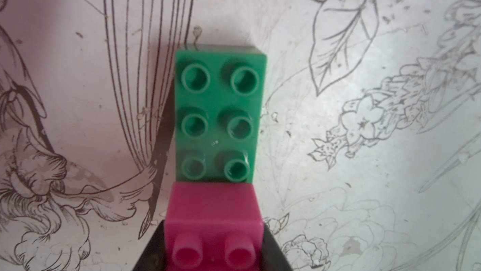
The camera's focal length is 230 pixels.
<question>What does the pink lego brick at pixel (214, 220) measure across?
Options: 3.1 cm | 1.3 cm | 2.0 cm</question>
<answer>3.1 cm</answer>
